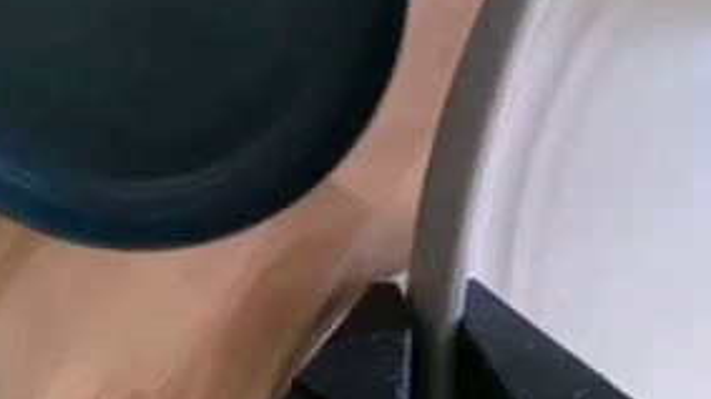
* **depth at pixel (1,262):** 30 cm
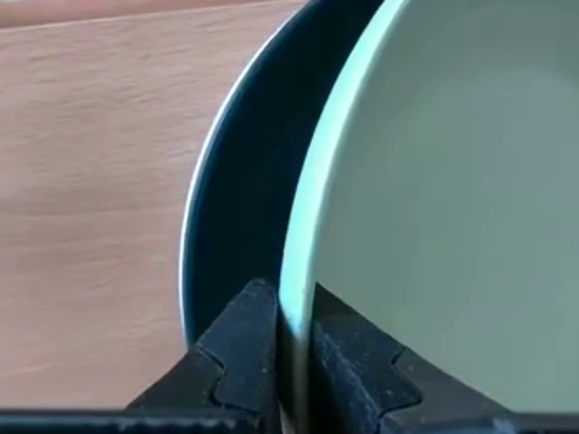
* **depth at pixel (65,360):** 16 cm
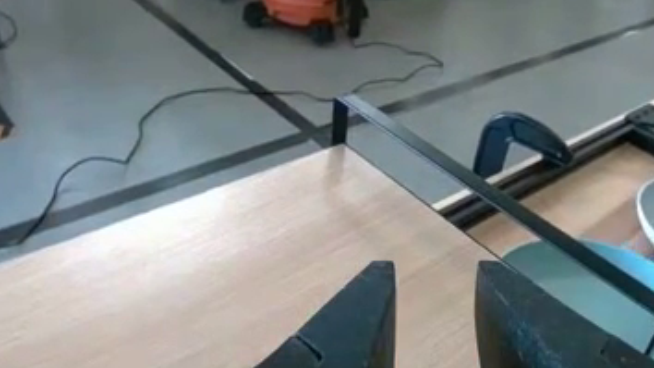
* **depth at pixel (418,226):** 30 cm
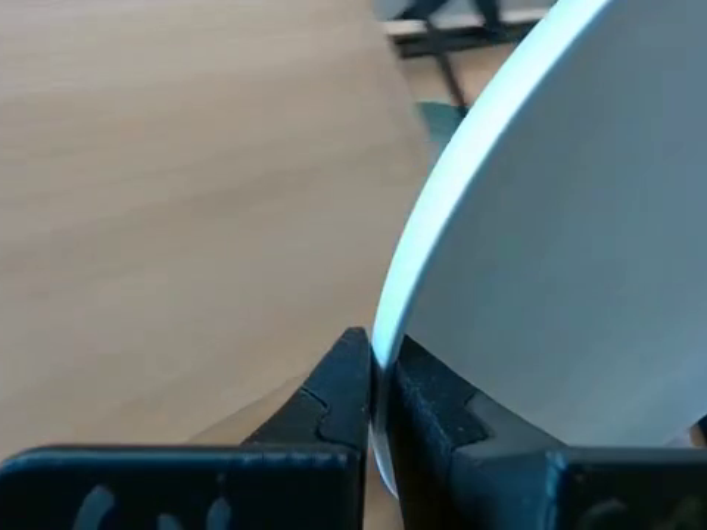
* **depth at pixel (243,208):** 22 cm
